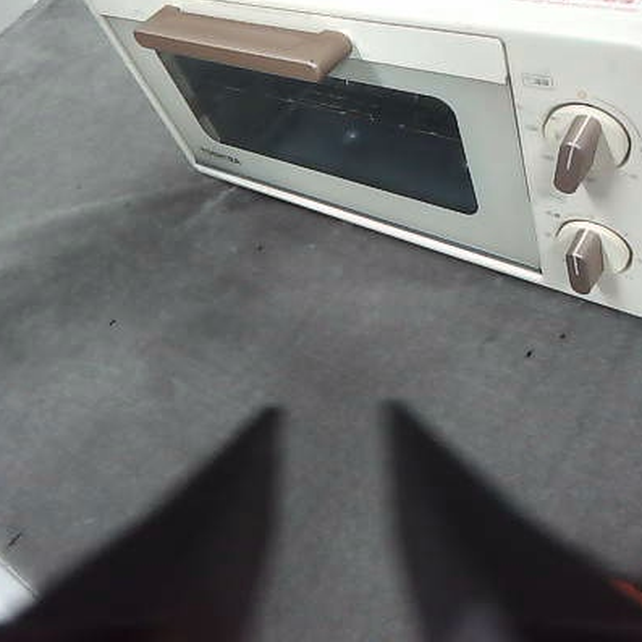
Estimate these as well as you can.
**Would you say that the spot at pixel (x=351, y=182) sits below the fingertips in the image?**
No.

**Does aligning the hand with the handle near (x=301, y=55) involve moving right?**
No.

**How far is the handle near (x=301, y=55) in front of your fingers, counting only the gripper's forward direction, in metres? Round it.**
0.25

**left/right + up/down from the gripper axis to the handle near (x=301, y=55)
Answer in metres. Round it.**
0.01 to the left, 0.03 up

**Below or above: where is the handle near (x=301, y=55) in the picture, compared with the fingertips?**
Above.

